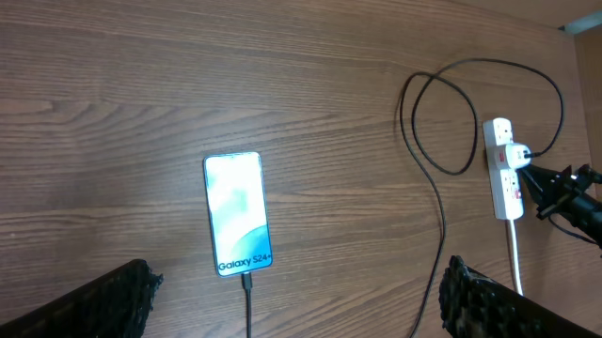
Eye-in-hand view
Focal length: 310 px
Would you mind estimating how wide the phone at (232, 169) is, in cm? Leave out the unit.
7.3
